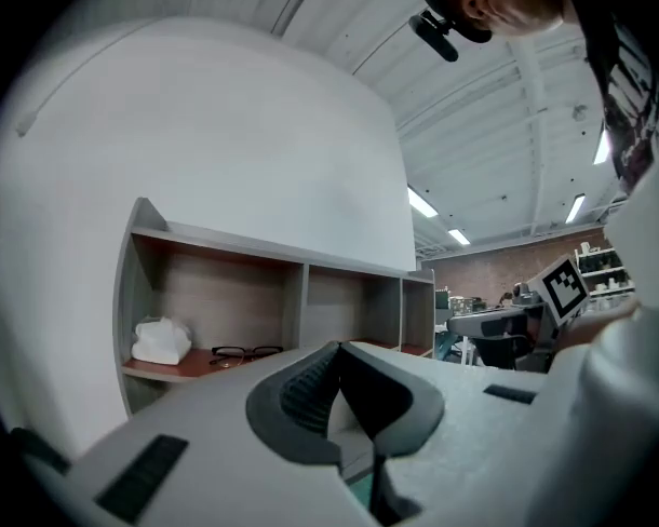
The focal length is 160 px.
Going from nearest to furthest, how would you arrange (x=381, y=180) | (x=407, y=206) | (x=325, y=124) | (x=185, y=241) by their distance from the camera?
1. (x=185, y=241)
2. (x=325, y=124)
3. (x=381, y=180)
4. (x=407, y=206)

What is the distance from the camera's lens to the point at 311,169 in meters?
0.501

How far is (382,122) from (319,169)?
83.5 cm

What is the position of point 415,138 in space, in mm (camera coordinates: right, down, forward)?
(942, -1396, 1415)

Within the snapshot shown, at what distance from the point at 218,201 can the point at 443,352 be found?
10.589ft

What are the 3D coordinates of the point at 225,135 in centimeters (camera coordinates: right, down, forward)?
(-30.4, -37.0, 35.4)

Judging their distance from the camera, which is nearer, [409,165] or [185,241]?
[185,241]

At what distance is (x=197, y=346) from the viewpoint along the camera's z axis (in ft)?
0.897

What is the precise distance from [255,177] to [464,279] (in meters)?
5.699

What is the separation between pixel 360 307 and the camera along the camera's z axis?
1.753 feet

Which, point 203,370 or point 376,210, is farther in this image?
point 376,210

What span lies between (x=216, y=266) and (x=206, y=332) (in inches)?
5.77

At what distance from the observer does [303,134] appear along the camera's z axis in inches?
19.73

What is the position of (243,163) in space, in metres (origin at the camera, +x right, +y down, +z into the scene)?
(-0.238, -0.276, 0.381)

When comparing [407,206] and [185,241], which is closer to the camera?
[185,241]

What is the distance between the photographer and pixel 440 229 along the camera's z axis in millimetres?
3457

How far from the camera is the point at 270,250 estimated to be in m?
0.393

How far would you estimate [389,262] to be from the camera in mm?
652

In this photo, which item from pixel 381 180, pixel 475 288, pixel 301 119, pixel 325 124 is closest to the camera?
pixel 301 119

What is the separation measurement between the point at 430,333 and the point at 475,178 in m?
2.621

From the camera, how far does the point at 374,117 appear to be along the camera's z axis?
0.827 meters

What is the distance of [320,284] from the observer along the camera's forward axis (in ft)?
1.520

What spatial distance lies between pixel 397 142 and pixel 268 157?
96.9 centimetres
